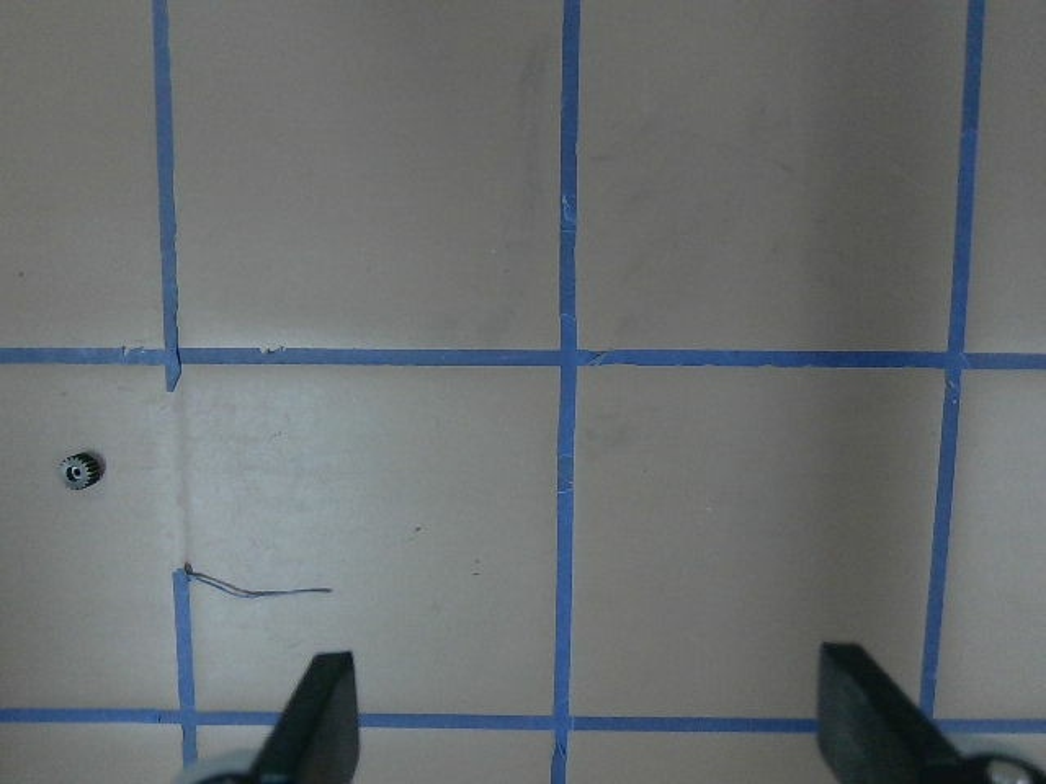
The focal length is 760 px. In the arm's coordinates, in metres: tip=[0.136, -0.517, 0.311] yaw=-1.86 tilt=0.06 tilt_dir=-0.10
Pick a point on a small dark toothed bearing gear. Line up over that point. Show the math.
Small dark toothed bearing gear: at (82, 469)
Where the gripper would land: (553, 459)
Offset right in the picture ~ -0.294 m
Offset up in the picture ~ 0.001 m
Picture right, in the arm's axes = (cos(yaw), sin(yaw)) = (cos(-1.86), sin(-1.86)) = (-0.285, -0.958)
Picture up, in the arm's axes = (-sin(yaw), cos(yaw)) = (0.958, -0.285)
Move = offset right * picture right + offset up * picture up = -0.294 * (-0.285, -0.958) + 0.001 * (0.958, -0.285) = (0.085, 0.281) m
Target = tip + move = (0.136, -0.517) + (0.085, 0.281) = (0.221, -0.236) m
Distance to move = sqrt(0.085**2 + 0.281**2) = 0.294 m
Lined up already (within 0.02 m)? 0.294 >= 0.02, so no
